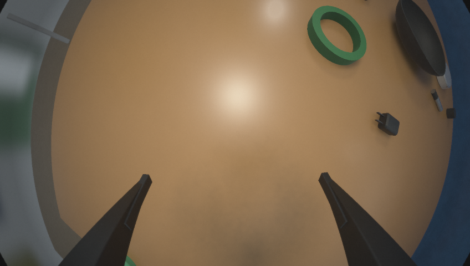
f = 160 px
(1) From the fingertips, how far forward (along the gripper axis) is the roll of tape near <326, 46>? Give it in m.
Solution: 0.150 m
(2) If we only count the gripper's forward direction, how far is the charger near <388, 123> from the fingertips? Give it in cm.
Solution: 9.2 cm
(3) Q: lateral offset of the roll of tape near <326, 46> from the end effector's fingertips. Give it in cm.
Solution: 12.9 cm to the right
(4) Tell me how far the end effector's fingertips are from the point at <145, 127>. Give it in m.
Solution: 0.192 m
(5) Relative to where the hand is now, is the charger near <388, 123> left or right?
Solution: right
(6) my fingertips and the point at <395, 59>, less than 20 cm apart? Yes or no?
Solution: no
